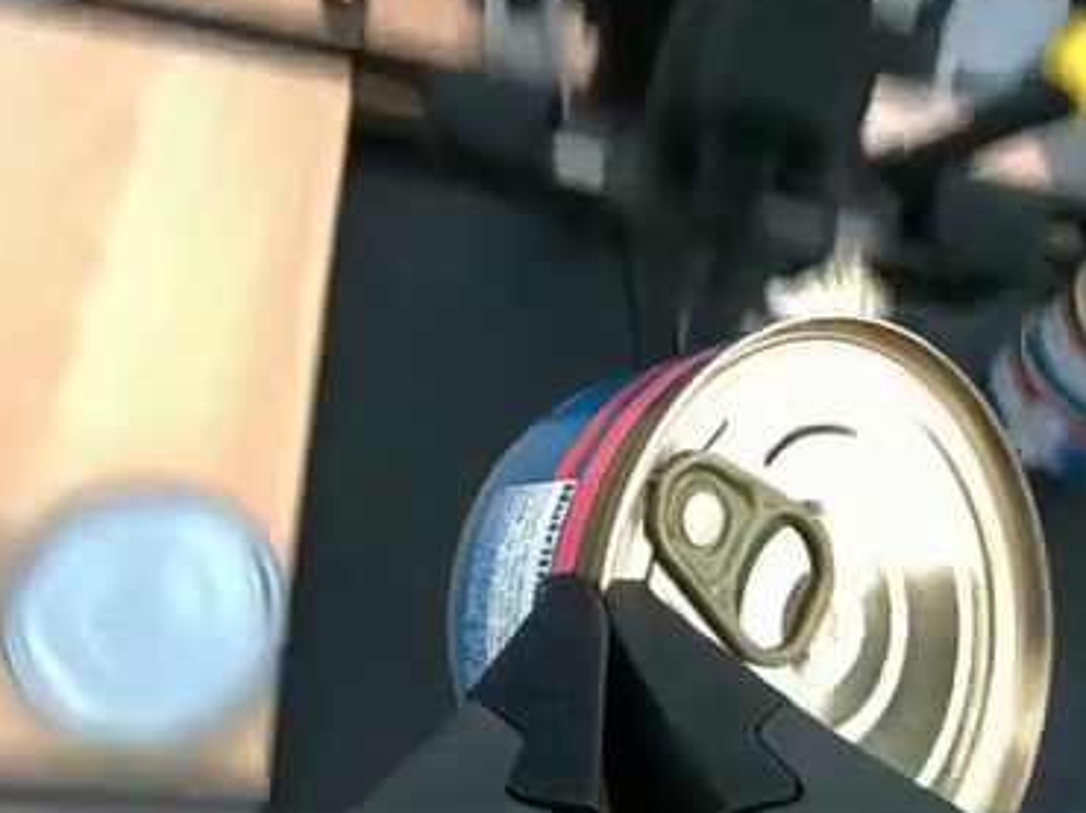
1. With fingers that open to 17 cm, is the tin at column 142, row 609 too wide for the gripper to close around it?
Nope
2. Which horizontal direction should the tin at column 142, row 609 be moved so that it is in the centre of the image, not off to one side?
Right
